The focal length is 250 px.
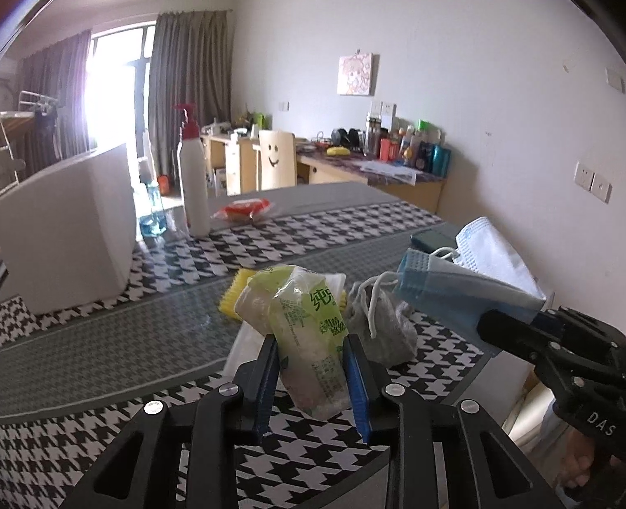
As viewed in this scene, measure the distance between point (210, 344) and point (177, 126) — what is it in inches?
144.85

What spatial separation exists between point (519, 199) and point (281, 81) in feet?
7.010

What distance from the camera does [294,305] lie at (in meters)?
0.111

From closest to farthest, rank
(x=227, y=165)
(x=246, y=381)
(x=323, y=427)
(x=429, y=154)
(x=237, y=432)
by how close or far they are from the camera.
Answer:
(x=237, y=432), (x=246, y=381), (x=323, y=427), (x=429, y=154), (x=227, y=165)

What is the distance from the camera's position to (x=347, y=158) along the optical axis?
1069mm

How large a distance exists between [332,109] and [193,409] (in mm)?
1862

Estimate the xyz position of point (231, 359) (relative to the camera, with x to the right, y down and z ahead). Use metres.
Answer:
(-0.060, 0.077, 0.169)

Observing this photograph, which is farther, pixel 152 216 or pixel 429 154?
pixel 429 154

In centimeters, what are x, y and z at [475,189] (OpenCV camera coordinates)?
(74.5, -31.5, 97.2)

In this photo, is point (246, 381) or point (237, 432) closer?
point (237, 432)

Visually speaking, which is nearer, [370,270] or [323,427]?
[323,427]

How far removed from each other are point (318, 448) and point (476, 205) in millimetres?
1200

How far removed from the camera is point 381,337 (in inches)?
7.60

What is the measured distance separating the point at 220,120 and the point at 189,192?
3.559 m

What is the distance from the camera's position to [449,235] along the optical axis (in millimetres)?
442

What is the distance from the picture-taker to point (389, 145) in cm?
112.2

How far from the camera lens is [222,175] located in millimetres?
2359

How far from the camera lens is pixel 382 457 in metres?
0.121

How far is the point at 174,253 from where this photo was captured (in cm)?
31.2

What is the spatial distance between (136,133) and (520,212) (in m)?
4.090

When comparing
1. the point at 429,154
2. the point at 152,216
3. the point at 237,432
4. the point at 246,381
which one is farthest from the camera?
the point at 429,154

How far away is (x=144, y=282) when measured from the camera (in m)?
0.253

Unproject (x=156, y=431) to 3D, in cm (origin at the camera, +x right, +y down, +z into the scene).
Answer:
(-4.5, 5.0, 4.9)
